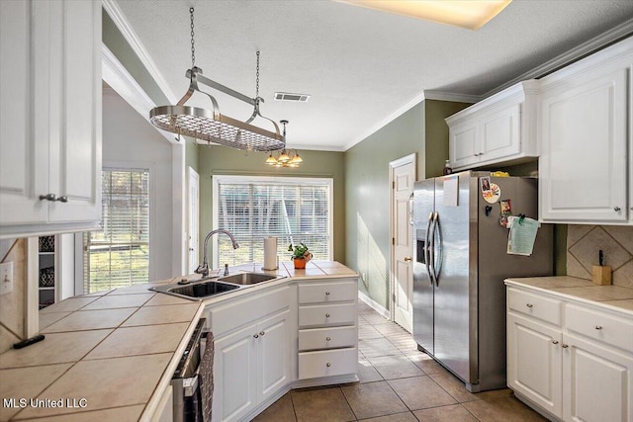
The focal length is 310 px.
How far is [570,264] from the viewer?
2396 millimetres

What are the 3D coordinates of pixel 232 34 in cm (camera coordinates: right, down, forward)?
(-58, -124, 215)

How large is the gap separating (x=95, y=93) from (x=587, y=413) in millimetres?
2931

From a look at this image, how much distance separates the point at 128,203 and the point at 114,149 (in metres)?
0.66

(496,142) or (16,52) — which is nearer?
(16,52)

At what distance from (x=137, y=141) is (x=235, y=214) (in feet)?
7.08

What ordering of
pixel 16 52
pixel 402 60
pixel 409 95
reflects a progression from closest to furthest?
pixel 16 52
pixel 402 60
pixel 409 95

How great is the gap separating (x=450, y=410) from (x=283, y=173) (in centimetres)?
427

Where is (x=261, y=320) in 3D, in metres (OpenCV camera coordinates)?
(-0.37, 0.74, 2.06)

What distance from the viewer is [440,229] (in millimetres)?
2697

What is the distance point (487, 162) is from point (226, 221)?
4.20m

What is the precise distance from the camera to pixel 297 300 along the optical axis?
2.37 m

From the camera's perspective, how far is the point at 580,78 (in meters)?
2.05

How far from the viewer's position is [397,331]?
3645 mm

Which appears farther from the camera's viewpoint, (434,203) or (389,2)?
(434,203)

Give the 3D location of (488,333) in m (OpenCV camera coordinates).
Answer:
(1.33, 0.95, 2.38)

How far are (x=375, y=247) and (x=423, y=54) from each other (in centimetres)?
275

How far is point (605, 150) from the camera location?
191cm

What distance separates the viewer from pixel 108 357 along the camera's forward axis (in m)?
1.05

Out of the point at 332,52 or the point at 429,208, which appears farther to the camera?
the point at 429,208

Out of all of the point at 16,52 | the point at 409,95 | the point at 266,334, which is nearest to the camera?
the point at 16,52

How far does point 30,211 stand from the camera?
812 millimetres

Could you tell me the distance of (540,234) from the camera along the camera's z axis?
246 cm
